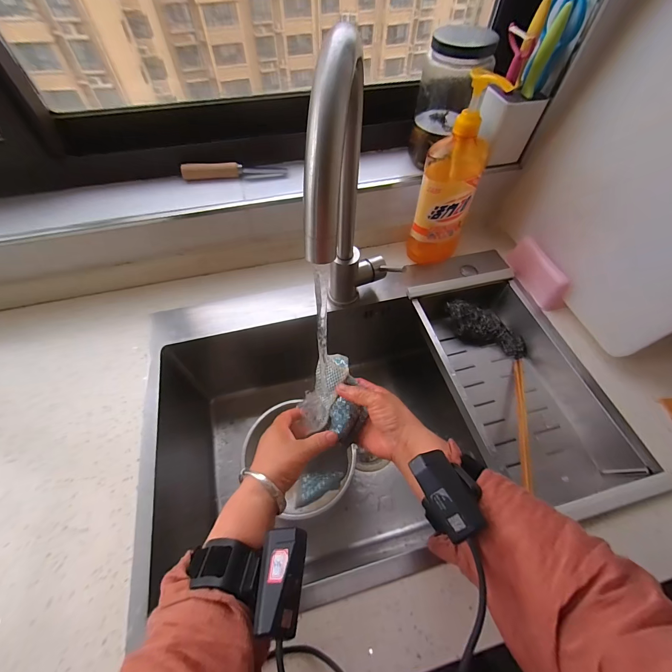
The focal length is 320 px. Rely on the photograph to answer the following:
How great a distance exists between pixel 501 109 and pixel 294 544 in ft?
2.119

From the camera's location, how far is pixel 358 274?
1.658 ft

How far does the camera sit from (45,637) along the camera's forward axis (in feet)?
1.024

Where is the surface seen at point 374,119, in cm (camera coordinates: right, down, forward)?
(9.5, -52.6, 76.9)

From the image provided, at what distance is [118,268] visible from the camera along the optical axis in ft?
1.755

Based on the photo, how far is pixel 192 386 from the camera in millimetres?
560

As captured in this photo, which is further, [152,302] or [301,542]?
[152,302]

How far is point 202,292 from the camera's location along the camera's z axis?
0.561 m

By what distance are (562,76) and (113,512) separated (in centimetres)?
84.7

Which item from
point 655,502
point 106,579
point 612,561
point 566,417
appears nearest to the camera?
point 612,561

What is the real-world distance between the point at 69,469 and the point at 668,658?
0.563 m

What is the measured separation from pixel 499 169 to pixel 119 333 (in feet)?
2.409

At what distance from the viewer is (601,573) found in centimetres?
22.1

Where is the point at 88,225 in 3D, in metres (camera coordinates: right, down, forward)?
(-0.383, -0.171, 0.490)

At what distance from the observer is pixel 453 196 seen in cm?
49.2

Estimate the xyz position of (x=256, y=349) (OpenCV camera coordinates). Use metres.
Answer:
(-0.201, 0.034, 0.797)

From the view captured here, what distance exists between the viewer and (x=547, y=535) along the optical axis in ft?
0.808

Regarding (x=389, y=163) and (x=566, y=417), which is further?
(x=389, y=163)

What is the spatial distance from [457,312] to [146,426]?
0.512 meters

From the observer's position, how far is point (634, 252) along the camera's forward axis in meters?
0.446

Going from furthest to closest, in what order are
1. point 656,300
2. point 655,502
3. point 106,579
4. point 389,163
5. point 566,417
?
1. point 389,163
2. point 566,417
3. point 656,300
4. point 655,502
5. point 106,579

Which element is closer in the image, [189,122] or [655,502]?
[655,502]

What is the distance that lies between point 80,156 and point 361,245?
47.5 centimetres
